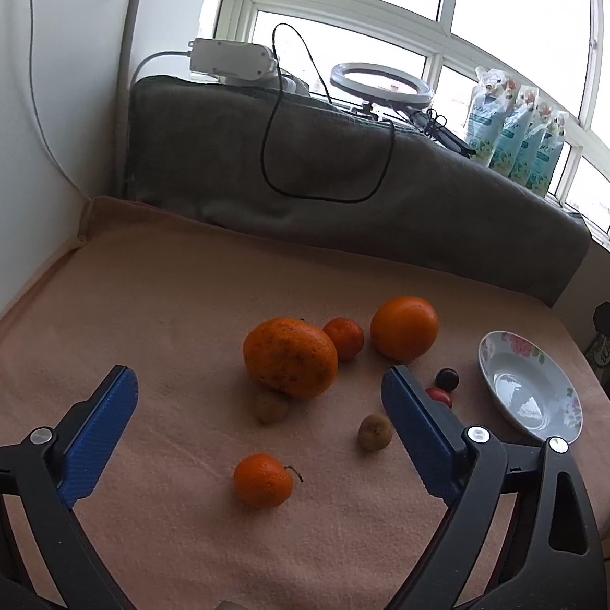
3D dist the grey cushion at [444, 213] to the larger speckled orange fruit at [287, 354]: 31.7 centimetres
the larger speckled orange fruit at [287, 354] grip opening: 7.1 centimetres
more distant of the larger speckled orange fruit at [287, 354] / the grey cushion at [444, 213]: the grey cushion
